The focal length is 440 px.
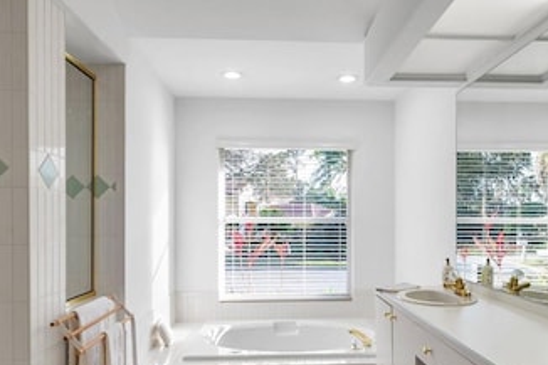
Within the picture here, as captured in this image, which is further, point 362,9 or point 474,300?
point 362,9

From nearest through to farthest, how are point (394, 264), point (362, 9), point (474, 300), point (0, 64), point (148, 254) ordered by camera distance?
point (0, 64) < point (474, 300) < point (362, 9) < point (148, 254) < point (394, 264)

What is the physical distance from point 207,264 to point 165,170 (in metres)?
0.95

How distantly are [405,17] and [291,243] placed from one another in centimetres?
254

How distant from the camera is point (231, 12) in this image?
263 cm

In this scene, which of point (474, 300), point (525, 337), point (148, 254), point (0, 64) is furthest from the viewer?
point (148, 254)

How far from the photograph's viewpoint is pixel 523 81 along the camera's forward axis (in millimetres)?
2184

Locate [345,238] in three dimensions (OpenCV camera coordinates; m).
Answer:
(0.69, 0.55, 4.14)

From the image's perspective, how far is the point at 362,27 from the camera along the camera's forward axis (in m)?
2.69

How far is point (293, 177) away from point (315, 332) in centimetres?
143

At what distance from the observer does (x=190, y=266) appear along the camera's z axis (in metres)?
4.04

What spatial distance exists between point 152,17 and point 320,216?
7.37ft

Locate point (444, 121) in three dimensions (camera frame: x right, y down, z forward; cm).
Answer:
(111, -38, 285)

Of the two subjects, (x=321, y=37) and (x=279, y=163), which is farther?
(x=279, y=163)

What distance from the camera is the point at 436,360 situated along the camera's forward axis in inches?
66.2

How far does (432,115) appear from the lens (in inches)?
123

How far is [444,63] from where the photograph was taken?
2362mm

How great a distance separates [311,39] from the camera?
8.98 feet

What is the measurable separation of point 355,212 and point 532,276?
6.81ft

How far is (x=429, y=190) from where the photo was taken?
3.18m

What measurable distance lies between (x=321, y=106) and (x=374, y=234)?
1292 millimetres

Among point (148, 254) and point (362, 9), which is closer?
point (362, 9)

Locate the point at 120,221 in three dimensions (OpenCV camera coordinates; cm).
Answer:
(-92, 25, 268)
